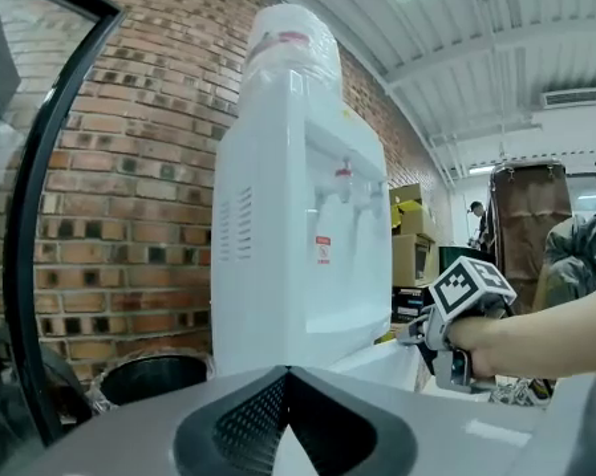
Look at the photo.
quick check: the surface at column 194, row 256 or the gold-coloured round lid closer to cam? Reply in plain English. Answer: I don't see a gold-coloured round lid.
